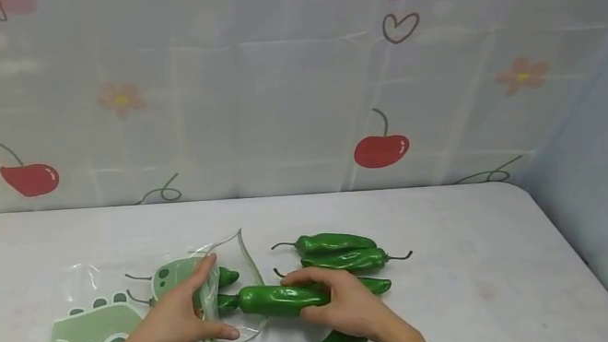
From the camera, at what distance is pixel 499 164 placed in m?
0.846

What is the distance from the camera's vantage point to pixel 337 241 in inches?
27.40

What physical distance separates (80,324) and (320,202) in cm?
46.8

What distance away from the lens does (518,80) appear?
72.5 centimetres

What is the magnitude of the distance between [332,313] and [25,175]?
563 mm

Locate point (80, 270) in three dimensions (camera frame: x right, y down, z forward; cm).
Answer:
(-35.3, 17.6, 64.9)

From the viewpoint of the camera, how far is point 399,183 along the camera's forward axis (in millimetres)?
858

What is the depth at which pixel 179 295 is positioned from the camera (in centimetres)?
51.5

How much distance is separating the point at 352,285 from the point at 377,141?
0.314 meters

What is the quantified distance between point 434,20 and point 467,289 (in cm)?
42.6

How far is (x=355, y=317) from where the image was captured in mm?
512

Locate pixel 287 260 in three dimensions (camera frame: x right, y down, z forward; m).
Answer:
(-0.027, 0.156, 0.687)

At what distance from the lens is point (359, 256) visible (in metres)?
0.663

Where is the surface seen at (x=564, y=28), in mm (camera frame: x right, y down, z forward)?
(352, -217, 667)

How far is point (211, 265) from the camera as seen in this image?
583 mm

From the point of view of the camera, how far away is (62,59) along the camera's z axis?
0.565 m

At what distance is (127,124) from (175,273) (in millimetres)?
268

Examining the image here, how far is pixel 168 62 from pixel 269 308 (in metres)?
0.401
